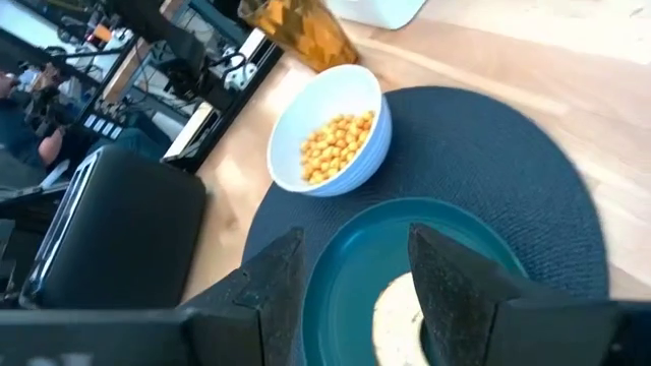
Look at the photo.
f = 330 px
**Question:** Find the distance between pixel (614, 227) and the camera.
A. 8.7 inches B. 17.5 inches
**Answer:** A.

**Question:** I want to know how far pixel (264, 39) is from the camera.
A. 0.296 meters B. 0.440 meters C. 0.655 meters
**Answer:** C.

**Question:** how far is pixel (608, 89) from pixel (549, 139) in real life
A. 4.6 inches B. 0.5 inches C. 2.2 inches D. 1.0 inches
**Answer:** C.

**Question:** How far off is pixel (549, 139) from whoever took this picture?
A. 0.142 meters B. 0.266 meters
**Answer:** B.

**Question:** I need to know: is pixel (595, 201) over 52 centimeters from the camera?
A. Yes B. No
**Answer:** B.

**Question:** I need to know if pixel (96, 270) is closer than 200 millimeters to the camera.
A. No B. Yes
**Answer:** A.

